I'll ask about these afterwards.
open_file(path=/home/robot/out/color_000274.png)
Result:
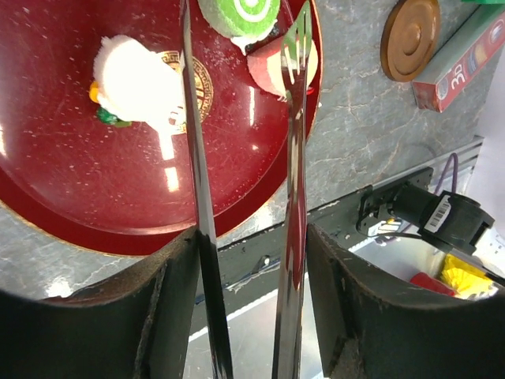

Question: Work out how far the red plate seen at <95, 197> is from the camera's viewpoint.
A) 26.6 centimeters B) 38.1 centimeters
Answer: A) 26.6 centimeters

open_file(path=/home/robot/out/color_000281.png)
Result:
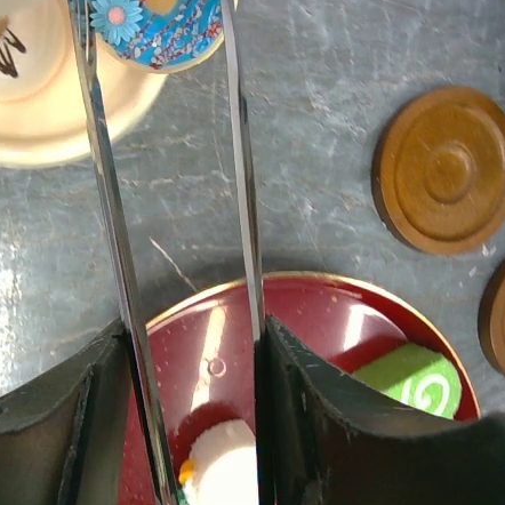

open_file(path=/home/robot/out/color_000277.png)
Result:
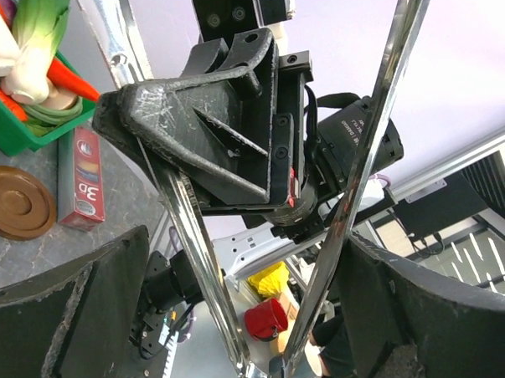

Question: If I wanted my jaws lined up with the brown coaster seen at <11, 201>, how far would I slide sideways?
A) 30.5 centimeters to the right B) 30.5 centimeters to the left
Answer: B) 30.5 centimeters to the left

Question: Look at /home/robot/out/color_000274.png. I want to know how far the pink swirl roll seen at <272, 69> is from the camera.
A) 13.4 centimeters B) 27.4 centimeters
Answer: B) 27.4 centimeters

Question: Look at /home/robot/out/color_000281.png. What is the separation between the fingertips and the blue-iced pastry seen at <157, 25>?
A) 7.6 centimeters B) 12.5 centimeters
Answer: B) 12.5 centimeters

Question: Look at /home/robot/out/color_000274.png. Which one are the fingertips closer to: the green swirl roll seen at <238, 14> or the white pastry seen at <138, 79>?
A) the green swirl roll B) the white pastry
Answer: B) the white pastry

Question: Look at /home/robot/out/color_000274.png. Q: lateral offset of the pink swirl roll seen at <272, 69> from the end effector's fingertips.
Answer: 1.6 centimeters to the right

